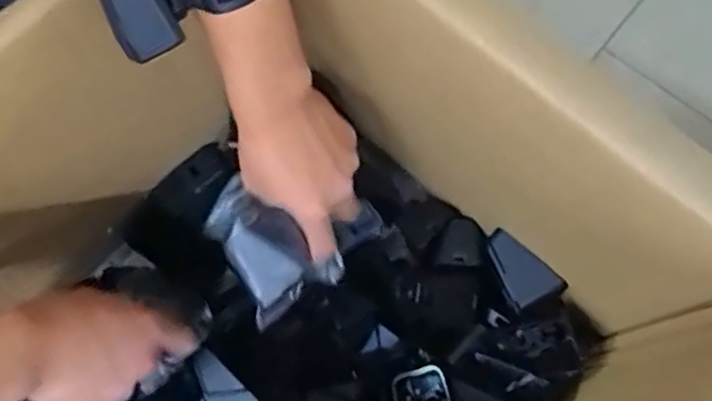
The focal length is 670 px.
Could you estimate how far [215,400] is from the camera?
19.85 inches

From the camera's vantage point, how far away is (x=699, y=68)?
4.828 feet

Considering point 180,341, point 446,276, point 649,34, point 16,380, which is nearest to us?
point 16,380

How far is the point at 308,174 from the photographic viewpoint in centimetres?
42.7

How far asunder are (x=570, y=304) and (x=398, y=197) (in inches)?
6.32

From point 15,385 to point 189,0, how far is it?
23.5 cm

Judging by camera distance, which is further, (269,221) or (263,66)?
(269,221)

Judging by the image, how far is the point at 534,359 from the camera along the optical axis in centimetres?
50.6

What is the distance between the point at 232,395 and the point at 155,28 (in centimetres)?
28.3

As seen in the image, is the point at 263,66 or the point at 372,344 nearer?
the point at 263,66

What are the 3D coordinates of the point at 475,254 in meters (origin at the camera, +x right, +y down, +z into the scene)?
(0.096, 0.043, 0.537)

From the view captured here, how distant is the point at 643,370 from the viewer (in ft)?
1.291

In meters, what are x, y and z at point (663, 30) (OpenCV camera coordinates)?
(0.702, -0.388, 1.524)

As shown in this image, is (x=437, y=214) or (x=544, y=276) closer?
(x=544, y=276)

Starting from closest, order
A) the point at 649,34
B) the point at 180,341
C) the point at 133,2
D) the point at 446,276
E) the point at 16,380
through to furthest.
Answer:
the point at 133,2 < the point at 16,380 < the point at 180,341 < the point at 446,276 < the point at 649,34

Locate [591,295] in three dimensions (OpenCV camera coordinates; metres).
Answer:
(0.170, 0.068, 0.482)

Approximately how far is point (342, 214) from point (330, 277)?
7.4cm

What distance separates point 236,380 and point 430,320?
6.60 inches

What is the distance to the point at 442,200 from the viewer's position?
56.7 centimetres

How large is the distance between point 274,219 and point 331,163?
93 millimetres

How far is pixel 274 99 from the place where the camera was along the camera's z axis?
39.5 cm

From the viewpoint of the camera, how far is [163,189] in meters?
0.569

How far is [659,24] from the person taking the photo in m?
1.529
